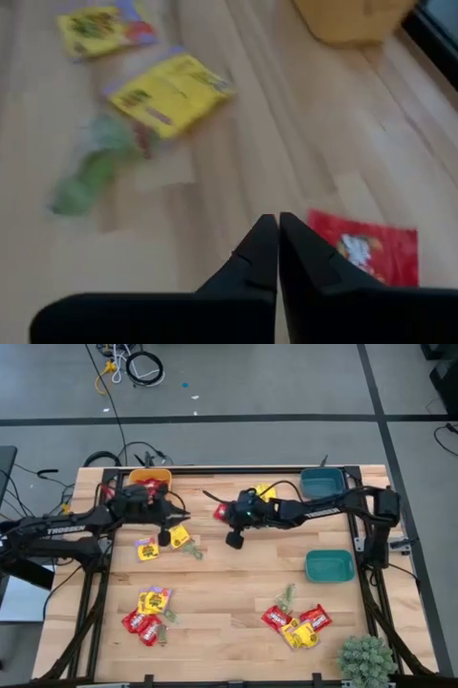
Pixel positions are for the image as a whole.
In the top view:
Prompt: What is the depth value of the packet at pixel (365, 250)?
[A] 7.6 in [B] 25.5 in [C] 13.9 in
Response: A

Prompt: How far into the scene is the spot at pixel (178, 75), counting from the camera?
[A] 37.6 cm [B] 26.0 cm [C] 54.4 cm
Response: B

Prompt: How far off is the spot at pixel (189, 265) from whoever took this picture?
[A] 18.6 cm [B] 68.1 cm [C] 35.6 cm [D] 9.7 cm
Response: A

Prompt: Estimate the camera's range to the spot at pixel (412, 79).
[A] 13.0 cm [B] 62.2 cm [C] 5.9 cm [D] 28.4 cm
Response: D

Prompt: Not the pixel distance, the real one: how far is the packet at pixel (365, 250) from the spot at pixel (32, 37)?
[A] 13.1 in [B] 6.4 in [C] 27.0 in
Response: A

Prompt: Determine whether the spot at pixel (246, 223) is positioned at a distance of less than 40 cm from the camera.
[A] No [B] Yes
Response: B

